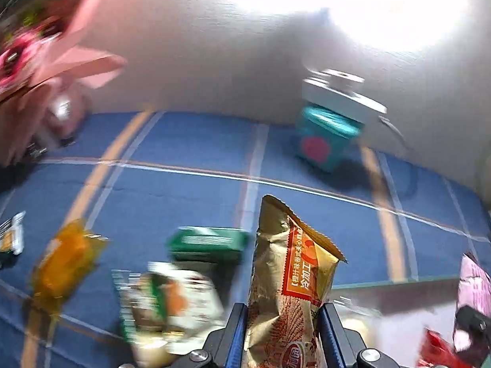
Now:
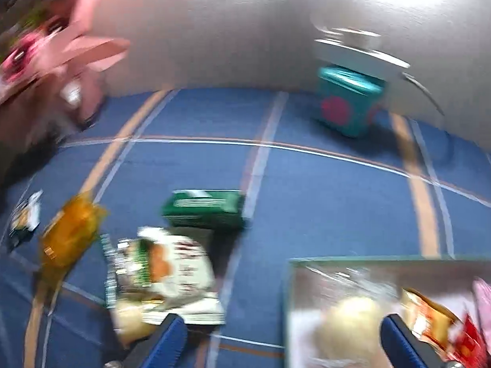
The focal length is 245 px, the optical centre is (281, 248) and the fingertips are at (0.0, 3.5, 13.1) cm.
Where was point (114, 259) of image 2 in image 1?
[128, 294]
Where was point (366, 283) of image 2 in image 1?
[356, 307]
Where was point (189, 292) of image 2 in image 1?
[203, 323]
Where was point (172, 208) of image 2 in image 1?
[181, 245]
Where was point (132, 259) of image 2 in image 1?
[147, 294]
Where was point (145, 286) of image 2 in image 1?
[162, 319]
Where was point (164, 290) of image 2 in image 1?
[182, 322]
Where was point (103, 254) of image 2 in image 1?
[115, 288]
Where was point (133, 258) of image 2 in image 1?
[147, 293]
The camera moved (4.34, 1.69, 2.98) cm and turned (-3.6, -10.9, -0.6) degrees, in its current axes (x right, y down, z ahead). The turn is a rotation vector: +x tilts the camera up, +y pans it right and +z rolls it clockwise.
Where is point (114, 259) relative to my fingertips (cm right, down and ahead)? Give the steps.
Match in image 1: (128, 294)
Lens distortion: too large to triangulate
Depth by eye ≈ 16.4 cm
Right of the camera ≈ -13.5 cm
Down from the camera ≈ 1.0 cm
From the fingertips = (right, down, depth) - fingertips = (-13.5, 1.0, 16.4) - (0.0, 3.5, 13.1) = (-13.5, -2.5, 3.3) cm
Between the fingers? no
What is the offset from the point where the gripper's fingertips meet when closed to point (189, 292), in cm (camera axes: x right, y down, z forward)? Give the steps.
Match in image 1: (203, 323)
Lens distortion: small
Corrected for the turn = (203, 323) rotated by (3.6, 10.9, 0.6) degrees = (252, 303)
Parallax in x = 252 - 189 = 63 px
Pixels from centre = 252 - 281 = -29 px
Depth = (focal length × move right - pixels from centre × move ahead) / parallax = (245 × 4.34 - (-29) × 2.98) / 63 = (1063.3 - (-86.42)) / 63 = 1149.72 / 63 = 18.2 cm
Right of the camera ≈ -7.3 cm
Down from the camera ≈ 3.6 cm
From the fingertips = (right, down, depth) - fingertips = (-7.3, 3.6, 18.2) - (0.0, 3.5, 13.1) = (-7.3, 0.1, 5.1) cm
Between the fingers? no
